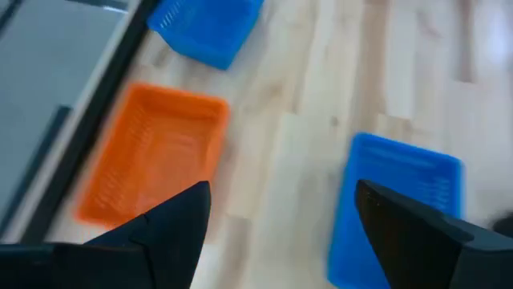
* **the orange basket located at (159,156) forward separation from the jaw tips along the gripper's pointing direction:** 19.9 centimeters
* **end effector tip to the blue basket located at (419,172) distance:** 26.5 centimeters
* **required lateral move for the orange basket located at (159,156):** left
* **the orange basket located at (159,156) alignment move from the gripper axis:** left: 13.4 centimeters and down: 6.4 centimeters
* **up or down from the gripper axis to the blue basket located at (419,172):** down
